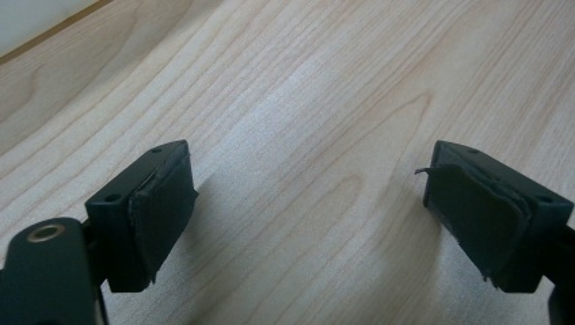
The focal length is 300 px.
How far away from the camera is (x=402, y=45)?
132 millimetres

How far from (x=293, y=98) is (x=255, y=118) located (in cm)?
1.8

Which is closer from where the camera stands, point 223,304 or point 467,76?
point 223,304

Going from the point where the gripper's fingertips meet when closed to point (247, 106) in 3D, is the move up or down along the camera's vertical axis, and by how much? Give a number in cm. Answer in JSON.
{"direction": "up", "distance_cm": 2.4}

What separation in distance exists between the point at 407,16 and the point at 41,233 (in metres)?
0.158

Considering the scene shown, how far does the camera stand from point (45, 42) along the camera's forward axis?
0.132 m

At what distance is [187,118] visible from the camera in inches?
4.53

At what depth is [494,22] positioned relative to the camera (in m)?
0.138

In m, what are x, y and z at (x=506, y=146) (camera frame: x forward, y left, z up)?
(0.110, -0.083, 0.006)

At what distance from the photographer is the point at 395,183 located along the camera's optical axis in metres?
0.104

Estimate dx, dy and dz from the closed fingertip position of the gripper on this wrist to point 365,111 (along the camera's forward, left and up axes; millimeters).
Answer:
(5, -21, 22)

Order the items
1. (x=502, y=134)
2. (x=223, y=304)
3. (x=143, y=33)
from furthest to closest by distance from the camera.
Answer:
(x=143, y=33)
(x=502, y=134)
(x=223, y=304)

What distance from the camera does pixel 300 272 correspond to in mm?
92

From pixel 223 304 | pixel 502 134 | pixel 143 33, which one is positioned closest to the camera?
pixel 223 304

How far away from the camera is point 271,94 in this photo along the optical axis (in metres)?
0.120

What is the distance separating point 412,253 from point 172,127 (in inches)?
3.80

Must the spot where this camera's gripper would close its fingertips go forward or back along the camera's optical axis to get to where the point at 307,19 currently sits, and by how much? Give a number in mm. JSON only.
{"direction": "forward", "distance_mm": 27}

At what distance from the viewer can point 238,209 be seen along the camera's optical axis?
10.0 centimetres

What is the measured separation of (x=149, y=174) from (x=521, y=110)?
0.451 feet

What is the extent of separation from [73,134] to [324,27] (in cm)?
11.5

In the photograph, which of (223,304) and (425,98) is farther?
(425,98)

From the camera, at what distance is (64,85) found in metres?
0.122

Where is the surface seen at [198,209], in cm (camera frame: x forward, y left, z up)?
(10.0, 3.0, -1.6)

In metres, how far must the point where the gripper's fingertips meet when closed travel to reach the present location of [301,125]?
0.017

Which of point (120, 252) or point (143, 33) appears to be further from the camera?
point (143, 33)

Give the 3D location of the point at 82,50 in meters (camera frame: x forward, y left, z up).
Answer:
(0.130, 0.091, 0.050)

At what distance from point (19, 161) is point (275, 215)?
9.6cm
